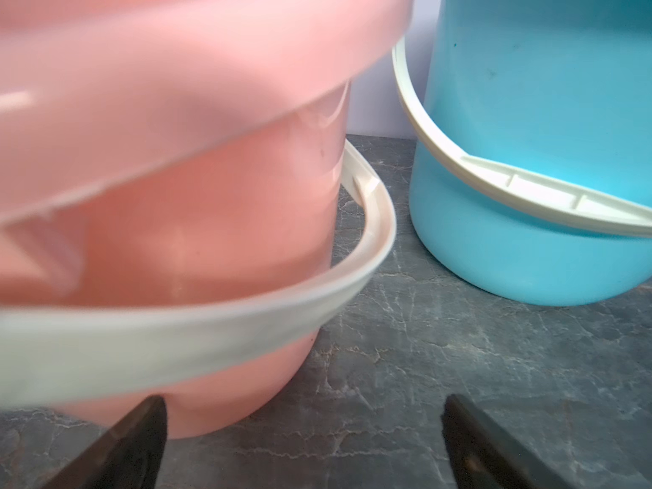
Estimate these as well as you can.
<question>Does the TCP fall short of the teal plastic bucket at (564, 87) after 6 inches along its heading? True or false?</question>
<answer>false</answer>
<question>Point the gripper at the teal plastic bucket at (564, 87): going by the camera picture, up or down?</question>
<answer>up</answer>
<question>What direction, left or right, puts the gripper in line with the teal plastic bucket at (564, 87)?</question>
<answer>right</answer>
